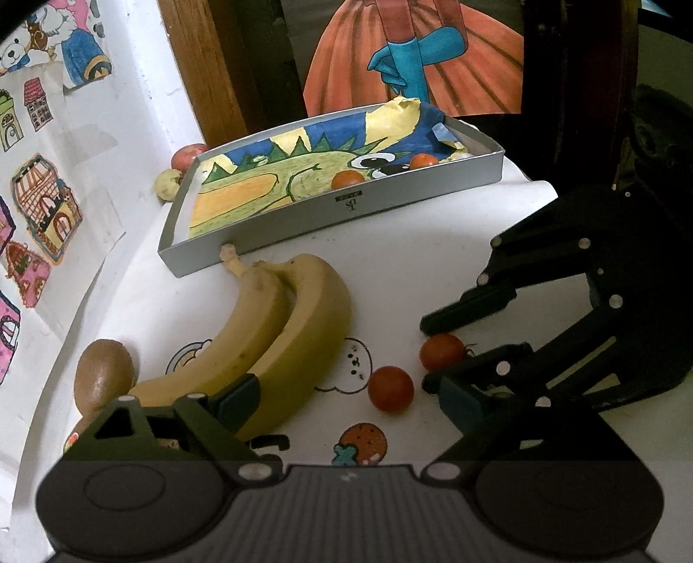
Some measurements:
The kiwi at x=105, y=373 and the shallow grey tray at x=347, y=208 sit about 0.238 metres from each other.
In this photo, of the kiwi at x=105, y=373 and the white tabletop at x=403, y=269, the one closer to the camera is the kiwi.
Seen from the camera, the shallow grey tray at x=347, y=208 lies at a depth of 0.277 metres.
